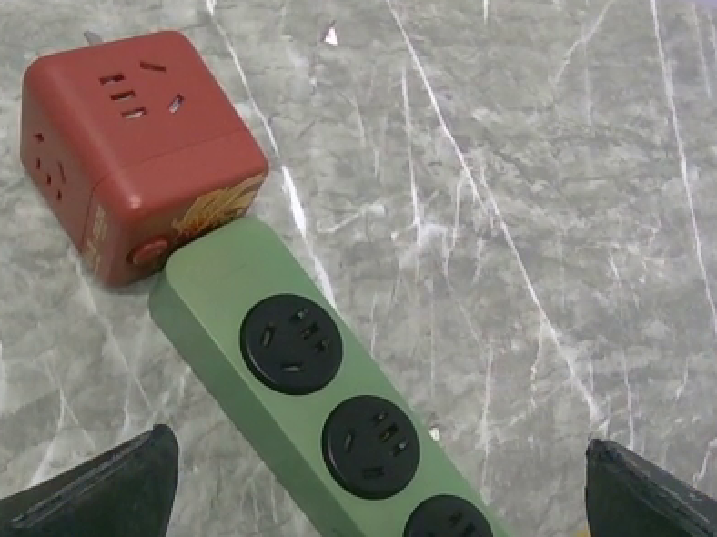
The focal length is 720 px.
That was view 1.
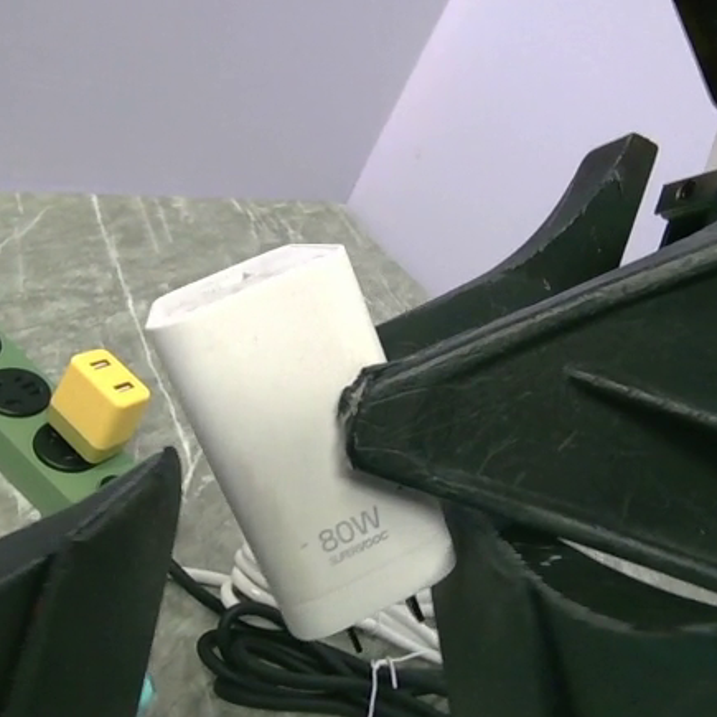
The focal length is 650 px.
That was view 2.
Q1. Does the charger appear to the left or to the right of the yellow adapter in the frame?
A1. right

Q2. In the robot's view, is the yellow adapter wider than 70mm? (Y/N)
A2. N.

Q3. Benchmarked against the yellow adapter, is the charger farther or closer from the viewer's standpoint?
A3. closer

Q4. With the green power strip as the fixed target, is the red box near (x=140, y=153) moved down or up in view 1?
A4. down

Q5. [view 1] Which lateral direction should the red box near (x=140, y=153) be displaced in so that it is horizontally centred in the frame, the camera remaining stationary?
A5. right

